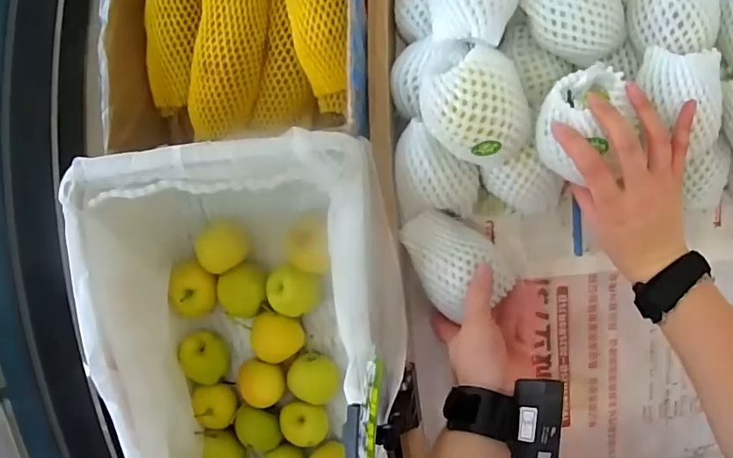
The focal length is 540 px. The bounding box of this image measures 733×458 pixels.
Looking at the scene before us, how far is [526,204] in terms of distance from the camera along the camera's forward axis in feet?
1.485

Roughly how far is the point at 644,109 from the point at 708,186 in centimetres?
12.9

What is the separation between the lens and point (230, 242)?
25.04 inches

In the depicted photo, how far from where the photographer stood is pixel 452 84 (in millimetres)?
376

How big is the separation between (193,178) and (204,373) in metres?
0.286

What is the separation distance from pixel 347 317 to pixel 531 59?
261 millimetres

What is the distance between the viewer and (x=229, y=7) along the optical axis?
1.528ft

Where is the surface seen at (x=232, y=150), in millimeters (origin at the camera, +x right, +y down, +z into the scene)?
(-116, -64, 444)

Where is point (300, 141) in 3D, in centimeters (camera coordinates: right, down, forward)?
(-5.4, -6.8, 42.5)

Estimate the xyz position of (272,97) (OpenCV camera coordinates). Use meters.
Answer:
(-0.098, -0.126, 0.520)

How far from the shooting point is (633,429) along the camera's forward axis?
51.2 cm

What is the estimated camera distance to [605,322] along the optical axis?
0.504 m

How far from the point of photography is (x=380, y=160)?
0.462 m

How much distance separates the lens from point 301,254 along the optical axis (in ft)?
1.900

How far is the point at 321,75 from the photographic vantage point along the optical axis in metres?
0.476
